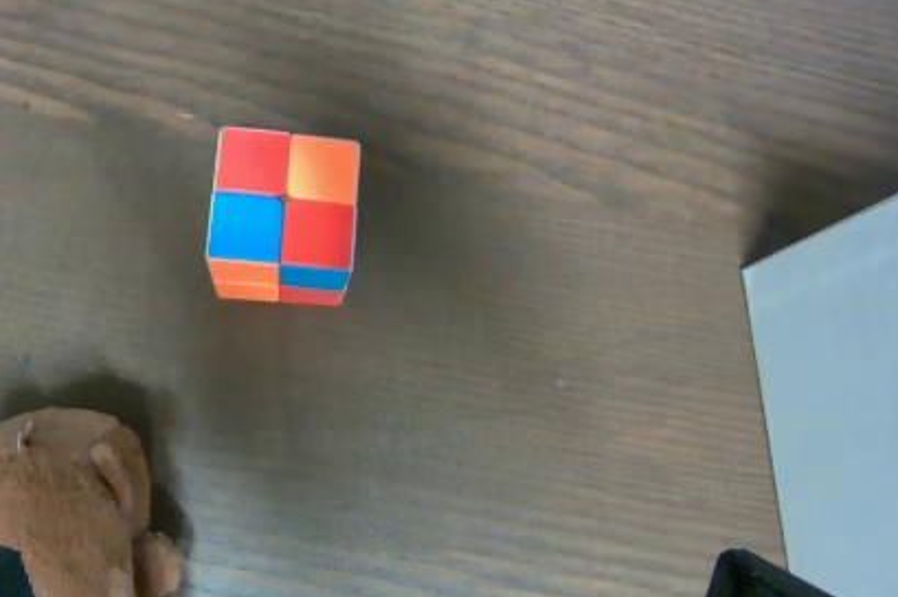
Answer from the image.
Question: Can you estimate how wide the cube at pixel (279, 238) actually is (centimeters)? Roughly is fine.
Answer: 5

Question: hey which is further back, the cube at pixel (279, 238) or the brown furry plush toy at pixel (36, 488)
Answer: cube

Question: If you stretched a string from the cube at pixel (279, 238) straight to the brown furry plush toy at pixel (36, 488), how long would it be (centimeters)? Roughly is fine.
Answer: 11

